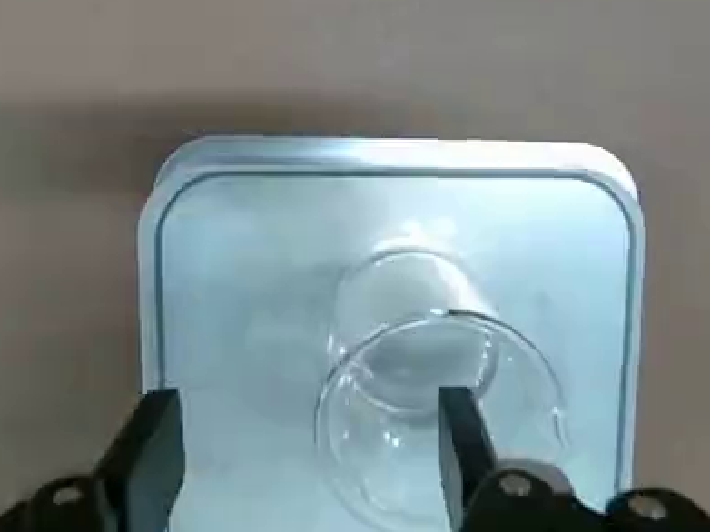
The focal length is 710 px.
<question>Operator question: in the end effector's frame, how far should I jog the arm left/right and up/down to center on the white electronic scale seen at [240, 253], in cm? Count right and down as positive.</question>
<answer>[-2.3, -2.4]</answer>
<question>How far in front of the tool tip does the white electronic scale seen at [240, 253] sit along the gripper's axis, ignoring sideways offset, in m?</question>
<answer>0.046</answer>
